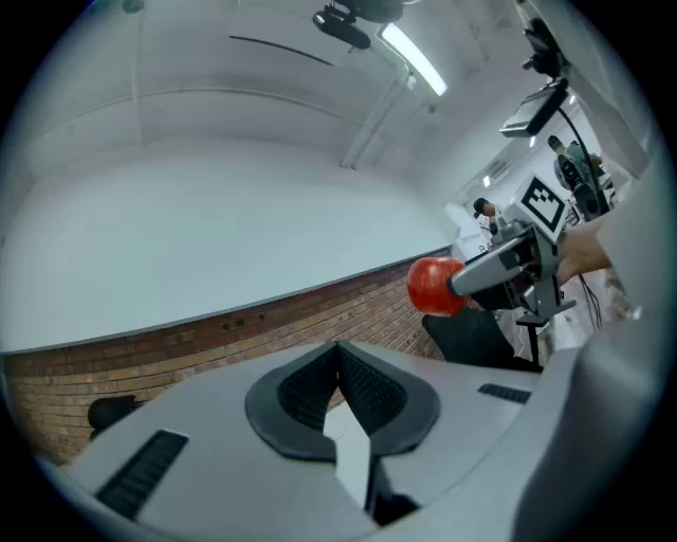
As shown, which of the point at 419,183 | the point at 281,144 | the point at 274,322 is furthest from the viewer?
the point at 419,183

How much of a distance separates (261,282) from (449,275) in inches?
29.91

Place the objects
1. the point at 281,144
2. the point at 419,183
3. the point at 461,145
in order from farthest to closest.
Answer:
1. the point at 419,183
2. the point at 461,145
3. the point at 281,144

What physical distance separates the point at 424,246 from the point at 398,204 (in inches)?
25.61

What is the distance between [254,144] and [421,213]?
241.1 cm

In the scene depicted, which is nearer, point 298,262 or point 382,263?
point 298,262

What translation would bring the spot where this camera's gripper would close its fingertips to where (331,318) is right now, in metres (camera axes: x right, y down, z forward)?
(-0.045, 0.257, 0.861)

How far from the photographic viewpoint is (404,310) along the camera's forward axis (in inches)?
51.50

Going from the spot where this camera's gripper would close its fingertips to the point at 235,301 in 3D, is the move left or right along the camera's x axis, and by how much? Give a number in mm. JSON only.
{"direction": "left", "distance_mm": 462}

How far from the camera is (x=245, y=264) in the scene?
0.725 metres

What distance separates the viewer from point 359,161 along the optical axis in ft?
5.884

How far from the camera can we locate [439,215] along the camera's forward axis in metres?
2.693

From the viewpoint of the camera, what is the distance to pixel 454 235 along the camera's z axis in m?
2.538

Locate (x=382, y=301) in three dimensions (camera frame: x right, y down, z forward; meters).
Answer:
(0.358, 0.262, 1.236)

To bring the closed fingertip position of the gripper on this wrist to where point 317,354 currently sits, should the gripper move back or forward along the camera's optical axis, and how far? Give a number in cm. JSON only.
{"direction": "back", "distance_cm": 2.0}

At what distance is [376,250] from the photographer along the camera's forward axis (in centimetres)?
126.4

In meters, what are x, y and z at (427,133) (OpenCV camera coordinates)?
(1.574, -2.351, 2.073)

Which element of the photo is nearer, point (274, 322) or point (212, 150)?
point (274, 322)

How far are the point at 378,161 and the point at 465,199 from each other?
326.5 cm

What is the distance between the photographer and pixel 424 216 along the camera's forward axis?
7.570 feet

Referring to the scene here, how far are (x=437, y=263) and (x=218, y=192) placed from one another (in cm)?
116.8

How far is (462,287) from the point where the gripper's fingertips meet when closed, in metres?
0.115

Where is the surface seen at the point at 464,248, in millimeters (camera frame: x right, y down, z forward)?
(2443, -389, 2584)

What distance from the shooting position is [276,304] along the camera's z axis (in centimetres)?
85.4

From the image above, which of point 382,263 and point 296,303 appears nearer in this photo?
point 296,303

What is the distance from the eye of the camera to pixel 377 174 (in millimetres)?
2153

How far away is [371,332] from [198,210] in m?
1.328
